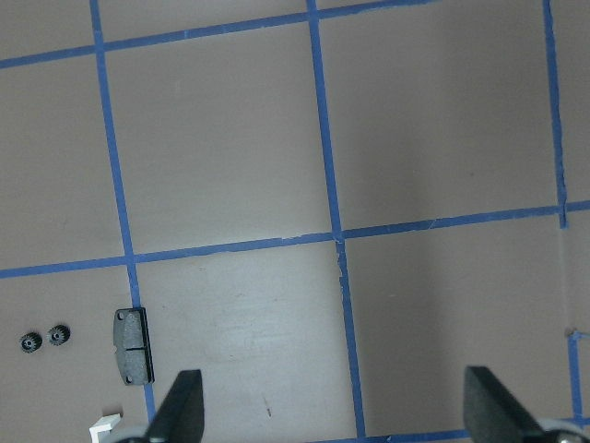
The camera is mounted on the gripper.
distance from camera to the point at [448, 289]: 0.471 metres
depth of the point at [498, 69]: 0.453 metres
the point at [448, 289] → the point at [498, 69] length: 0.241 metres
